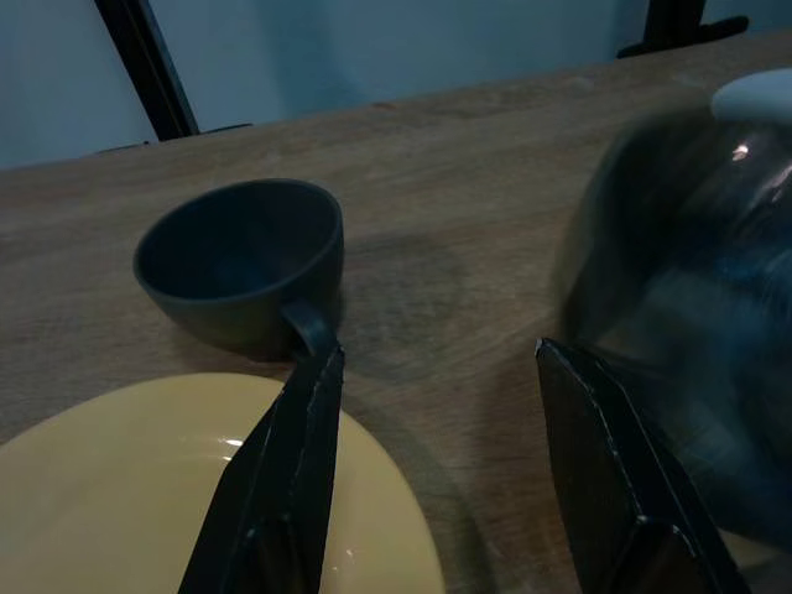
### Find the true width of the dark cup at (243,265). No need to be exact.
9 centimeters

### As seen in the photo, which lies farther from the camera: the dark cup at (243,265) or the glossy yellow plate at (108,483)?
The dark cup

